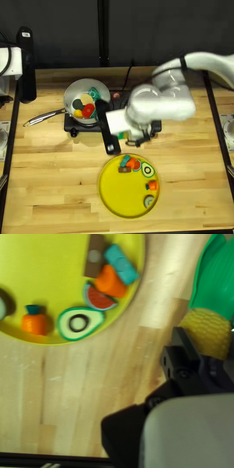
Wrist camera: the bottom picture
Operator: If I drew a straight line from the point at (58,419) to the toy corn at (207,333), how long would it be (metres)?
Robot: 0.386
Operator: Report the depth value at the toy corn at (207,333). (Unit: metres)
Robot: 0.155
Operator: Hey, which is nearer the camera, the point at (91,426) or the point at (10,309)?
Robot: point at (10,309)
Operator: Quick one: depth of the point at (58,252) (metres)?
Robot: 0.304
